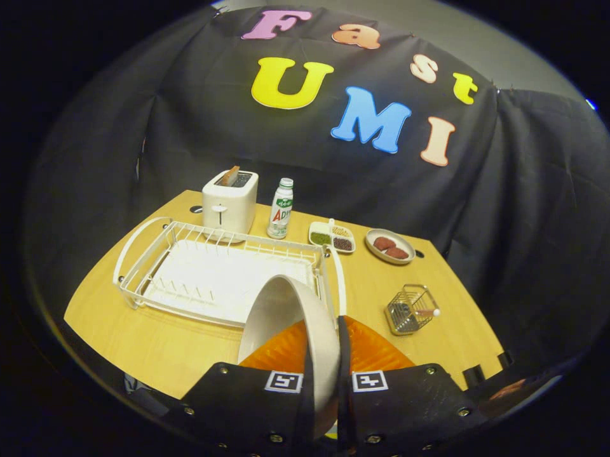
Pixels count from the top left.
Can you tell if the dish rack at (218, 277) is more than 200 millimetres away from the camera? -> Yes.
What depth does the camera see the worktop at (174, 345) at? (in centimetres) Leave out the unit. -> 25
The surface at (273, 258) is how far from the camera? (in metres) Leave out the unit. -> 0.52
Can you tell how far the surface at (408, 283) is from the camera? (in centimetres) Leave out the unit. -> 53
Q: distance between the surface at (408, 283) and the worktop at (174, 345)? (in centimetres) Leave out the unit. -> 60
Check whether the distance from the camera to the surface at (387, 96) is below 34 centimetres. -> No.
